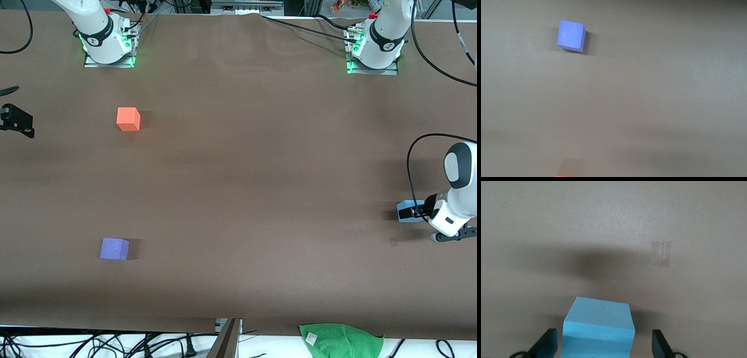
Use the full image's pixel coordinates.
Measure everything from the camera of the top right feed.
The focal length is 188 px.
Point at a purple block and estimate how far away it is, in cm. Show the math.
Position in the image: (572, 35)
Endpoints: (569, 49), (573, 22)
Apparent span = √((573 − 569)² + (49 − 22)²) = 27 px
Actual span ≈ 6.7 cm
Depth = focal length × actual span / apparent span = 188 × 6.7 / 27 = 46.7 cm
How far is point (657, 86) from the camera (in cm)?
55.3
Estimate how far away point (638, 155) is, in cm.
59.1
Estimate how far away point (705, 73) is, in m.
0.546
